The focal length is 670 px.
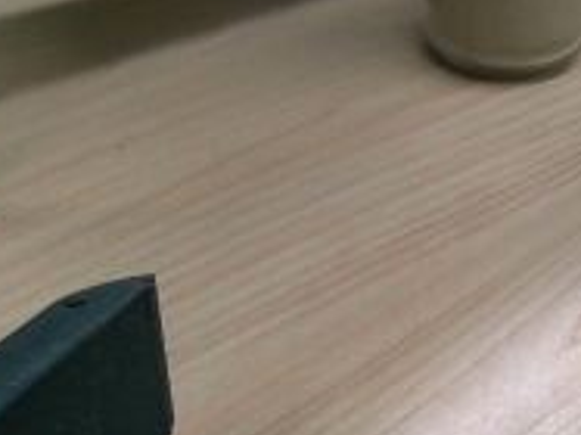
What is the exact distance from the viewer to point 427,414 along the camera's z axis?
174mm

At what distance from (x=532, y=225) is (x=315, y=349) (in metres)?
0.091

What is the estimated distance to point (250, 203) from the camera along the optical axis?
257 millimetres

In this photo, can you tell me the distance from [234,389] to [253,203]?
0.279 feet

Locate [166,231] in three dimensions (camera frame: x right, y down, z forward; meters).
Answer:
(-0.042, 0.005, 0.250)

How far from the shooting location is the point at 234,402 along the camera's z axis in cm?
18.7

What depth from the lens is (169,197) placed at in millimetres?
266

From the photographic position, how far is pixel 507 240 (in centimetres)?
22.3

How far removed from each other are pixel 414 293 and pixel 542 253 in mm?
47

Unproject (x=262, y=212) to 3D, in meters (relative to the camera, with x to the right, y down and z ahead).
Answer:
(-0.009, -0.001, 0.252)

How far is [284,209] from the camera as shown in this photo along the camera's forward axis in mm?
252

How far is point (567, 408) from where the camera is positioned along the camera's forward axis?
168 millimetres

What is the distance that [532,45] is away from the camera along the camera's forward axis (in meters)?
0.302

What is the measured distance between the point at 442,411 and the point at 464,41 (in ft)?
0.656

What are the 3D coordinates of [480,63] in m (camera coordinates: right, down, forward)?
(0.090, -0.073, 0.313)

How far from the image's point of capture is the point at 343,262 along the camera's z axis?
0.740 ft

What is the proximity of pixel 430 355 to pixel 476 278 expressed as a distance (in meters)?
0.036
